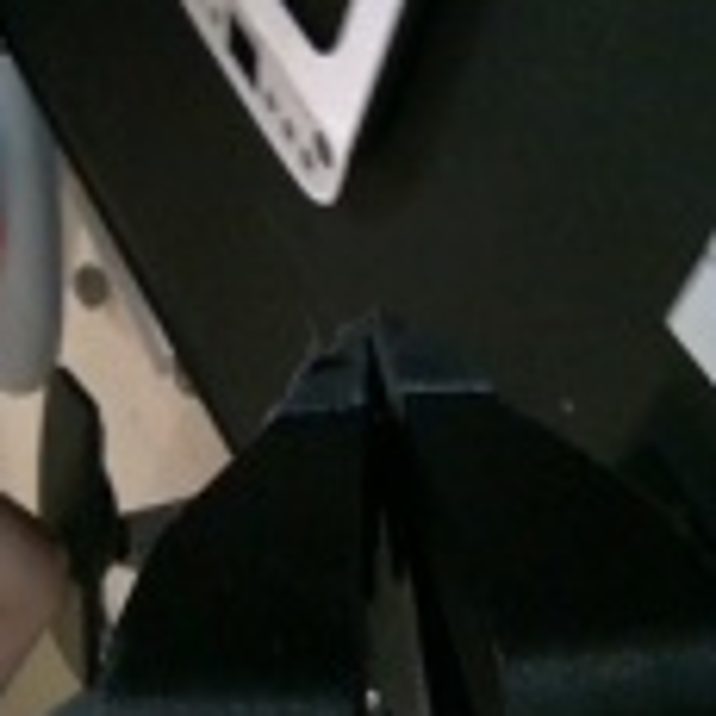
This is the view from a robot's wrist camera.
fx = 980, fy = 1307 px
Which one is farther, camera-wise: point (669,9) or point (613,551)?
point (669,9)
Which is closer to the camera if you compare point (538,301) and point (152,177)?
point (538,301)
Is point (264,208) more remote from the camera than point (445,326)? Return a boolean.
True
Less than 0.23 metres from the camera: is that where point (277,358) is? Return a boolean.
False
